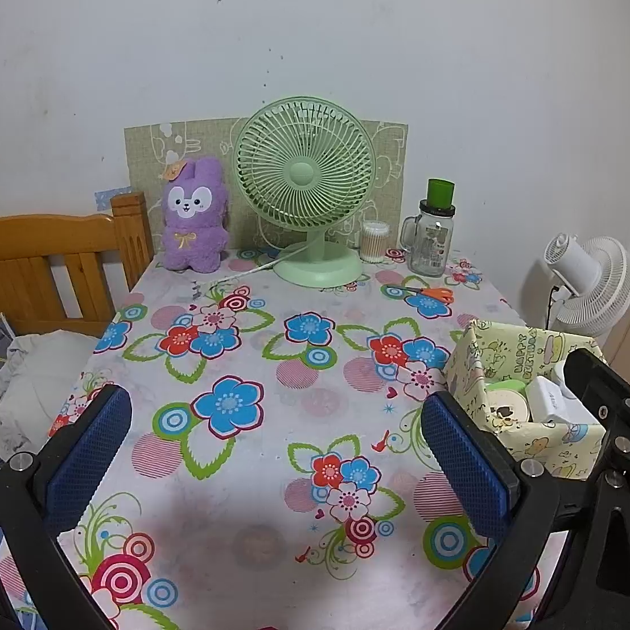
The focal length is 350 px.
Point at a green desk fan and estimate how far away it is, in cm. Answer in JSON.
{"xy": [303, 163], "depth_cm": 47.4}
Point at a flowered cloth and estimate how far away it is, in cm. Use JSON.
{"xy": [275, 487], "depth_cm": 29.5}
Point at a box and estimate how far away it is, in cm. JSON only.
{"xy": [493, 351], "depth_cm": 35.3}
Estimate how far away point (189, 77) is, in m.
0.59
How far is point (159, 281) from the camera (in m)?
0.65
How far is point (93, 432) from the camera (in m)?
0.08
